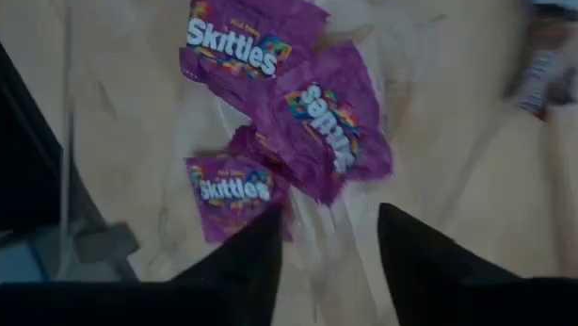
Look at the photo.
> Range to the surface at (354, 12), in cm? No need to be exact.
18 cm
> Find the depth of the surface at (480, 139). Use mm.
189 mm
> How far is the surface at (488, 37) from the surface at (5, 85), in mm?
329 mm
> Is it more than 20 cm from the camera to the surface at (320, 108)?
No
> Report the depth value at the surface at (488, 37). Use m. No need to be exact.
0.17 m
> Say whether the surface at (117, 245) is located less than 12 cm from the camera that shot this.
No
